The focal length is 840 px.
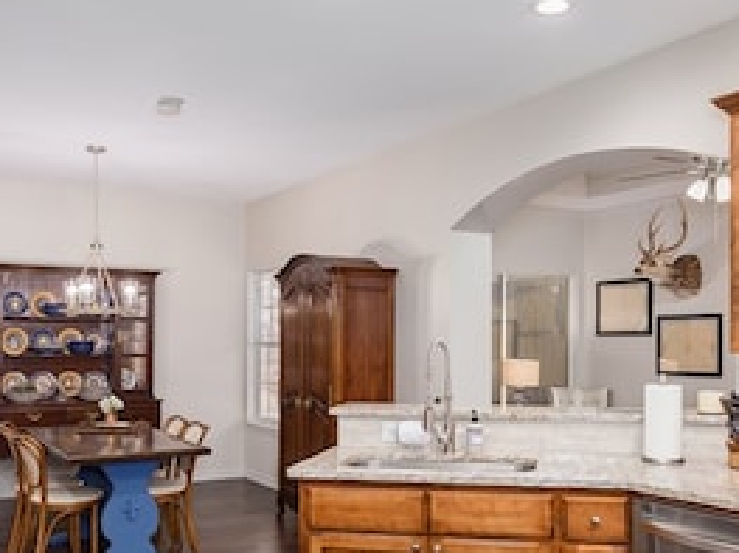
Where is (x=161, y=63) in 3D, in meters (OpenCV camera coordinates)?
(-1.03, -1.05, 4.36)

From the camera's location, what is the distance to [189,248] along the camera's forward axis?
832 centimetres

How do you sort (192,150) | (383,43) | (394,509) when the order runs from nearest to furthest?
(394,509) < (383,43) < (192,150)

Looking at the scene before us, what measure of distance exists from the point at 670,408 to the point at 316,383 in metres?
3.43

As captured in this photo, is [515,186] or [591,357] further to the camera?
[591,357]

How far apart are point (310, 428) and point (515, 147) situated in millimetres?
2599

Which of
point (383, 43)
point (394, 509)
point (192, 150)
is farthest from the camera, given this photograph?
point (192, 150)

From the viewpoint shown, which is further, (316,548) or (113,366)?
(113,366)

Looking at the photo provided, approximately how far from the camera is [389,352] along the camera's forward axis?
6122 mm

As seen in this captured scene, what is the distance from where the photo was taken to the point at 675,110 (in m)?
3.93

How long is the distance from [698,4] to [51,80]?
128 inches

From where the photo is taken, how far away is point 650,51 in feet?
13.4

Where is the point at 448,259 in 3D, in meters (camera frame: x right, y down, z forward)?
(0.53, -0.10, 5.58)

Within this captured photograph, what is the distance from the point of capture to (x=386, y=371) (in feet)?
20.1

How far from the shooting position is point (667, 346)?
7.04 metres

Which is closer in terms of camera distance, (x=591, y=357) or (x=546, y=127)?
(x=546, y=127)

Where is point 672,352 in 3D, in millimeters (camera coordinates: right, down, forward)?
(2574, 651, 6982)

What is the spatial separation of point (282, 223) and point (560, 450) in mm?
4863

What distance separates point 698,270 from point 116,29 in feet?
15.9

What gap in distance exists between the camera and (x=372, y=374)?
239 inches

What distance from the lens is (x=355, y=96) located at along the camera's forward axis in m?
4.93

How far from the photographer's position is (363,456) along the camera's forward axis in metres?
3.39

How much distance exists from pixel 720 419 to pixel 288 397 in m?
3.93
